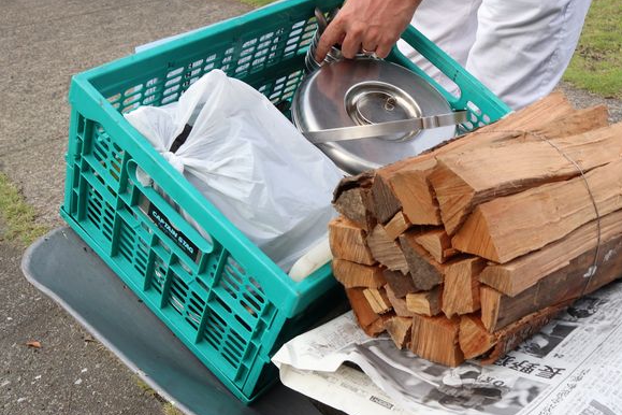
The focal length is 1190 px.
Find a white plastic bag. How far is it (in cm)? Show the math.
Pixel: (246, 162)
Opposite edges: (177, 102), (323, 233)
Apparent size = sqrt((323 - 177)^2 + (233 - 102)^2) = 196 px
Physical size ≈ 21.5 cm
Depth = focal length * physical size / apparent size = 1190 * 21.5 / 196 = 130.5 cm
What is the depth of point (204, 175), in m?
1.269
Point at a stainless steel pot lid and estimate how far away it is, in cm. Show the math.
Pixel: (369, 106)
Opposite edges: (293, 100), (454, 126)
Apparent size = sqrt((454 - 293)^2 + (126 - 100)^2) = 163 px
Physical size ≈ 20.6 cm
Depth = focal length * physical size / apparent size = 1190 * 20.6 / 163 = 150.4 cm
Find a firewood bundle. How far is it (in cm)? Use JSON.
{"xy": [503, 228], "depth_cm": 113.0}
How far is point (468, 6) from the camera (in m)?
1.761
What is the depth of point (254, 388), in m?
1.267
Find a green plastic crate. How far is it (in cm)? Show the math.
Pixel: (161, 239)
Opposite edges: (171, 329), (258, 10)
Apparent size = sqrt((258 - 171)^2 + (329 - 10)^2) = 331 px
Physical size ≈ 36.4 cm
Depth = focal length * physical size / apparent size = 1190 * 36.4 / 331 = 130.9 cm
